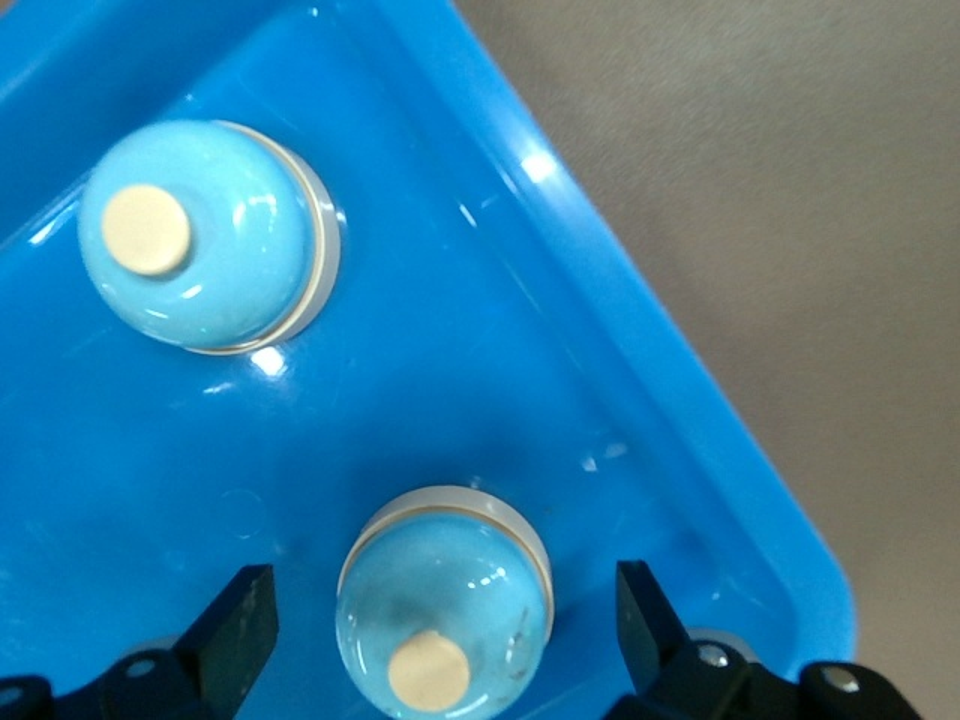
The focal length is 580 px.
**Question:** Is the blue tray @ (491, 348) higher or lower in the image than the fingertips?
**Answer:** higher

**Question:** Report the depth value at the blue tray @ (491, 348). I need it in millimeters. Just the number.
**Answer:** 174

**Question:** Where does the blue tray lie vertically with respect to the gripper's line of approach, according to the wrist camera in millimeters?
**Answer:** 62 up

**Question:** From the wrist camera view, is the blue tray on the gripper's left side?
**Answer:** nope

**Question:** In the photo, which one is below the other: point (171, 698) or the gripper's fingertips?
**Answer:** point (171, 698)

